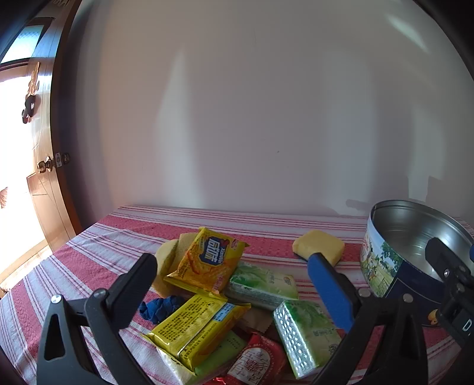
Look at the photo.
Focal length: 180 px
(1) If a photographer sorted just the yellow snack pack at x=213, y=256 and the red packet at x=259, y=353 into near and far layers, would the red packet at x=259, y=353 go in the foreground or the background? Answer in JSON.
Solution: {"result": "the foreground"}
(2) Does the red packet at x=259, y=353 sit sideways between the blue scrunchie and the image's right edge? Answer in JSON.
Solution: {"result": "yes"}
(3) Turning the picture a quarter turn clockwise, is the blue scrunchie then above or below the red packet at x=259, y=353? Answer in JSON.
Solution: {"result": "above"}
(4) Would the blue scrunchie need a longer hook than the red packet at x=259, y=353 to pull it in to the camera? Answer in JSON.
Solution: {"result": "yes"}
